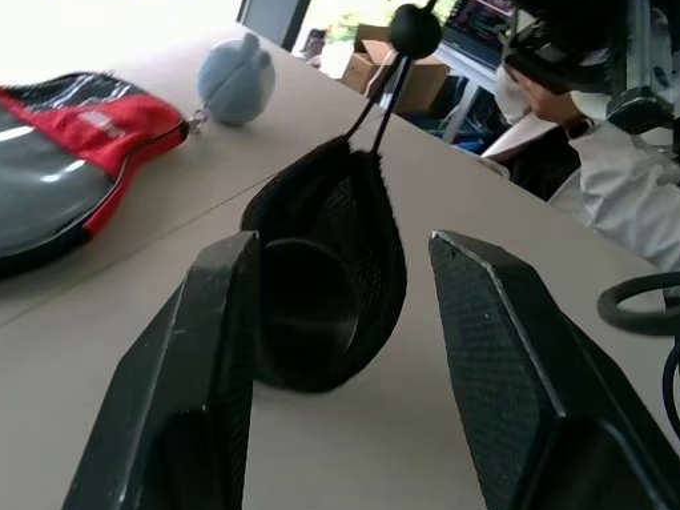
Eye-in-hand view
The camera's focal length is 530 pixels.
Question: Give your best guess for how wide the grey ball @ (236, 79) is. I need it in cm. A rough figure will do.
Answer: The real-world width of the grey ball @ (236, 79) is close to 8 centimeters.

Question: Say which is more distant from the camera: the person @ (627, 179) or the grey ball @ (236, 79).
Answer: Out of the person @ (627, 179) and the grey ball @ (236, 79), the one further from the camera is the person.

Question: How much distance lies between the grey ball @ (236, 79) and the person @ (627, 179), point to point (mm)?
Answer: Going straight from the grey ball @ (236, 79) to the person @ (627, 179) covers 591 millimeters.

